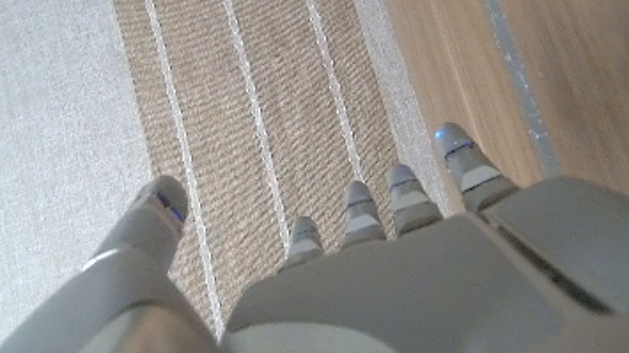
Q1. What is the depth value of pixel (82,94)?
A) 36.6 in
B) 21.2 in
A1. B

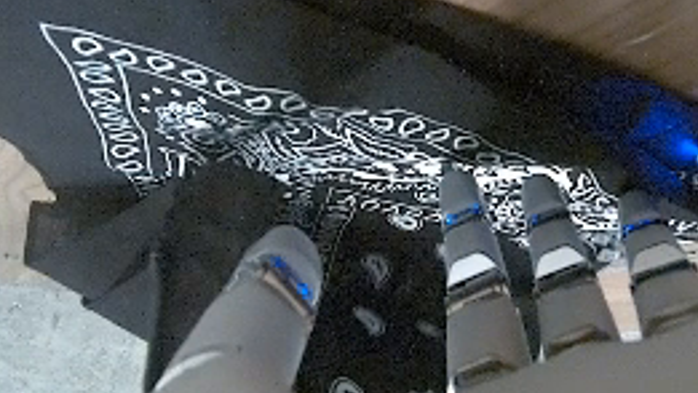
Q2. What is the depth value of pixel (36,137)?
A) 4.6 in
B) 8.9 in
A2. B

